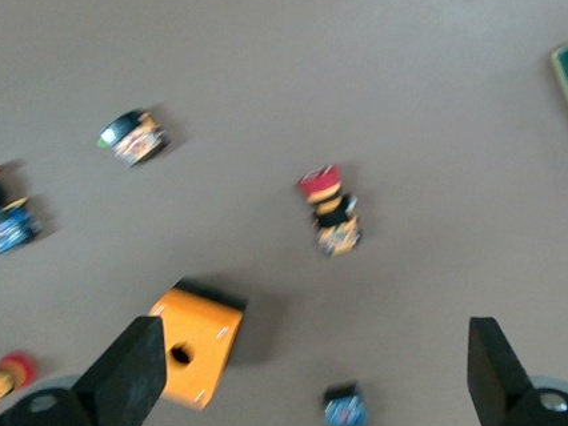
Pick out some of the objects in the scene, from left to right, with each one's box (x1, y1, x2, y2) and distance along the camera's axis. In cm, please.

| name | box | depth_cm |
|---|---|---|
| small toy figure | [97, 109, 169, 166] | 45.8 |
| orange block | [149, 280, 247, 410] | 44.1 |
| small toy figure | [297, 165, 361, 256] | 46.3 |

